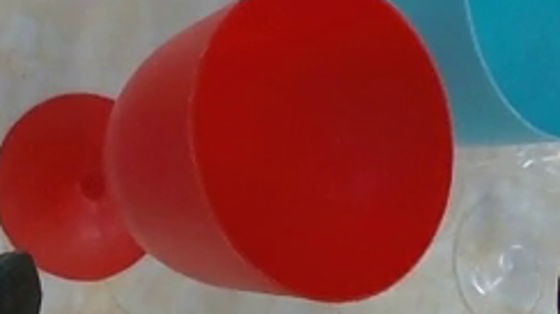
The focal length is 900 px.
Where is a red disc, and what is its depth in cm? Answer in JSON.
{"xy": [56, 209], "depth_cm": 34.8}
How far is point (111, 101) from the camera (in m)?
0.368
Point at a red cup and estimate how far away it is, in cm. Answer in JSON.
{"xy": [269, 157], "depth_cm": 28.2}
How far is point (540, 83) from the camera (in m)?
0.314
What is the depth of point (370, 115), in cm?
26.2
